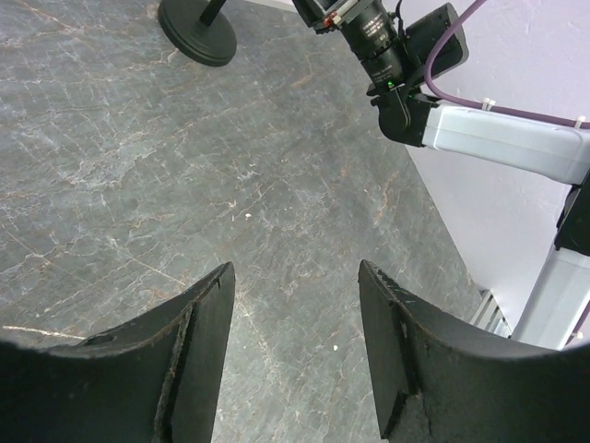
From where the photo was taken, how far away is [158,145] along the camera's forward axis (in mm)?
401

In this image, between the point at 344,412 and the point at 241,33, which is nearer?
the point at 344,412

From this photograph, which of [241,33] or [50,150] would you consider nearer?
[50,150]

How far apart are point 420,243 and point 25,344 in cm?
62.4

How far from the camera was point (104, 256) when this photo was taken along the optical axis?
325mm

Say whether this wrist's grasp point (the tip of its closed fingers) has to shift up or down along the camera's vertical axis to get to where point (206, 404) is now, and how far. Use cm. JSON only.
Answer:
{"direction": "down", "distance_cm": 3.4}

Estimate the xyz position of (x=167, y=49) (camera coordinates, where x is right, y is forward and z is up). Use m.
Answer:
(-0.170, 0.459, 0.222)

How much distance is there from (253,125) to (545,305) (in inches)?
17.55

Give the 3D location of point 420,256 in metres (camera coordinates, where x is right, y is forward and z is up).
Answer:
(0.230, 0.689, -0.064)

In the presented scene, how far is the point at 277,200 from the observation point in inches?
19.34

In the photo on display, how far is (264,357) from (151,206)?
0.660 feet

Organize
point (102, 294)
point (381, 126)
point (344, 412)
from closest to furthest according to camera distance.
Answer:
point (102, 294) < point (344, 412) < point (381, 126)

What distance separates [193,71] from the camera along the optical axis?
1.556 ft

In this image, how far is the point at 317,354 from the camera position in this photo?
443 millimetres

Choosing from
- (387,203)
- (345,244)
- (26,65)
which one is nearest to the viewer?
(26,65)

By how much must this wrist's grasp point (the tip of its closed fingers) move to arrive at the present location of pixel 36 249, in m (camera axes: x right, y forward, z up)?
(-0.215, 0.144, -0.003)

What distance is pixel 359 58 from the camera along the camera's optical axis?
465 mm

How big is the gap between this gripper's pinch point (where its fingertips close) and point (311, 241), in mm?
357

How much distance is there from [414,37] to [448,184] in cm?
45.2

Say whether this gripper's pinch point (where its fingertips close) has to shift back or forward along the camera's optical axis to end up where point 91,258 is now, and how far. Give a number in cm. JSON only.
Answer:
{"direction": "forward", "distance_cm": 16.8}

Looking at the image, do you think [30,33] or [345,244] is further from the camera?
[345,244]

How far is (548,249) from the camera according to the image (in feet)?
2.398

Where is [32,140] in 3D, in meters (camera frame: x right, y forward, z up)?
(-0.239, 0.320, 0.073)

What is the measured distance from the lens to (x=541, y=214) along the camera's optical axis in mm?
719

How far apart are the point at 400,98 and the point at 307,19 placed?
0.494 ft

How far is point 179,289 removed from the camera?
1.179ft

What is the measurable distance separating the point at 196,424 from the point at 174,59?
0.470 metres
